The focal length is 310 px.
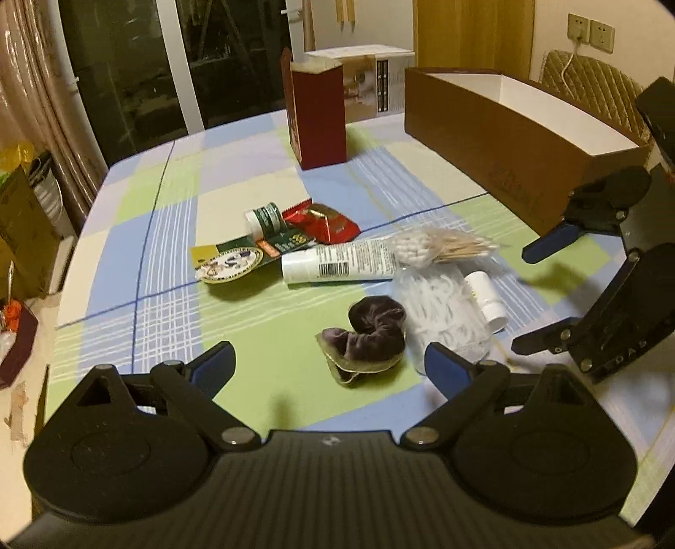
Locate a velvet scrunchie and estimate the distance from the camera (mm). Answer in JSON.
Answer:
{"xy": [371, 334], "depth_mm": 197}

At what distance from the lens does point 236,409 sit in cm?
20.2

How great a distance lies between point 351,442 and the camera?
5.8 centimetres

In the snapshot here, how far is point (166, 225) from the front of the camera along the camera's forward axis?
14.48 inches

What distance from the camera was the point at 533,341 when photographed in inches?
6.63

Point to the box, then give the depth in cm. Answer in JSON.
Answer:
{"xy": [518, 131], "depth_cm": 27.4}

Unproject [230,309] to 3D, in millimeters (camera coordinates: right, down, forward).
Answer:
(-89, 35, 268)

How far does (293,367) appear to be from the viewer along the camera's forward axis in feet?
0.739

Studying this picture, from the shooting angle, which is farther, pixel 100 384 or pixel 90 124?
pixel 90 124

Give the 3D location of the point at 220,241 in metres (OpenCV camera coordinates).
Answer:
(-0.124, -0.031, 0.335)

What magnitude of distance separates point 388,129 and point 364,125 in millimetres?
47

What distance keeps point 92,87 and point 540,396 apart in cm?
197.7

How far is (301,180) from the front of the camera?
1.342 feet

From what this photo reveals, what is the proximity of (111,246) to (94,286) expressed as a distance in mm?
71

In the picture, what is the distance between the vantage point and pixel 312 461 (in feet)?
0.173

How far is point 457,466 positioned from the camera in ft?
0.159

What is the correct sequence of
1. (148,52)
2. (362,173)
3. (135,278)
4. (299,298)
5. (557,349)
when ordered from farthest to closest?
1. (148,52)
2. (362,173)
3. (135,278)
4. (299,298)
5. (557,349)

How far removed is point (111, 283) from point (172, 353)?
147 millimetres

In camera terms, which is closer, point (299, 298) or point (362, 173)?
point (299, 298)
